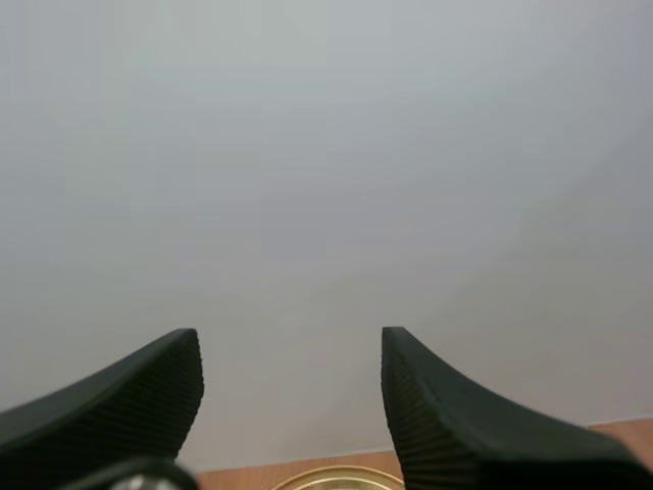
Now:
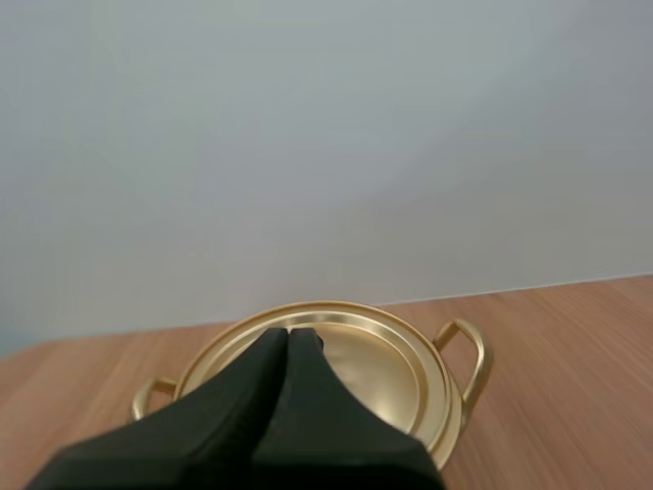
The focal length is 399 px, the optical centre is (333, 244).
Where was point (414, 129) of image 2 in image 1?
[419, 296]
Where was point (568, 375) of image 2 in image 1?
out of view
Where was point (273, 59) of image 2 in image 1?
[299, 246]
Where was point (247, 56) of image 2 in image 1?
[277, 244]
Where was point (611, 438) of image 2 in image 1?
out of view
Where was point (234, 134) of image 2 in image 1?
[264, 303]
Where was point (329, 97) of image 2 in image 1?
[345, 273]
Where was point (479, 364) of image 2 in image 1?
out of view
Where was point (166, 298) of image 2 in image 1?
[196, 443]
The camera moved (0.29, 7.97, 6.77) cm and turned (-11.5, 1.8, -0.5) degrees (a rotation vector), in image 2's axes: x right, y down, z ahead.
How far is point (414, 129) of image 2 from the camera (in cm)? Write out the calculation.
Match in image 1: (419, 296)
Lens distortion: small
Corrected for the turn = (419, 296) rotated by (11.5, -1.8, 0.5) degrees = (405, 216)
Disparity in y = 216 - 129 = 87 px
Pixels from centre = 216 - 244 = -28 px
Depth = (focal length * move down - pixels from centre * move ahead) / disparity = (399 * 7.97 - (-28) * 6.77) / 87 = (3180.03 - (-189.56)) / 87 = 3369.59 / 87 = 38.7 cm
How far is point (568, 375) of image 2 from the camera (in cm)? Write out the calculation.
Match in image 1: out of view, so can't triangulate
Depth: about 32.6 cm
